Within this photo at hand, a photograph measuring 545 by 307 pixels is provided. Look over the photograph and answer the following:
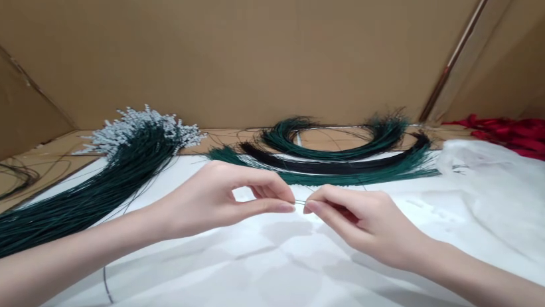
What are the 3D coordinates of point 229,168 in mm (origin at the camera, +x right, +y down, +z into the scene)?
(-32, 16, 159)

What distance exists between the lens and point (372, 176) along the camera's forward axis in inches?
13.71

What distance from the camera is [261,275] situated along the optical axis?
196mm

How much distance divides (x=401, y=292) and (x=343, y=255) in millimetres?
67

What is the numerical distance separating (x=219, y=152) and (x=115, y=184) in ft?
0.637

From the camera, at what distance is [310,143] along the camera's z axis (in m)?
0.503

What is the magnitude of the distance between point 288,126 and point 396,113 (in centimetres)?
28.0

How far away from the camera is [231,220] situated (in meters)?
0.156

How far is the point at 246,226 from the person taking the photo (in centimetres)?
26.5

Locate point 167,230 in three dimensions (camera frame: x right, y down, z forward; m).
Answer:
(-0.075, 0.074, 0.149)

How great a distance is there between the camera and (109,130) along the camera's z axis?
492mm

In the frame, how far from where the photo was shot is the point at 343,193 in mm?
167

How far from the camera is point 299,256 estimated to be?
0.216 meters

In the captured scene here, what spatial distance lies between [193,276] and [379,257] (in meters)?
0.190

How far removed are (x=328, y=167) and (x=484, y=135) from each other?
1.420 feet

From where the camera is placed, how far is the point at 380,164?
391mm

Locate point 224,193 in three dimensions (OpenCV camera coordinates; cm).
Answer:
(-3.6, 4.1, 15.7)

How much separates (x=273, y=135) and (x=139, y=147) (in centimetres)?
26.7
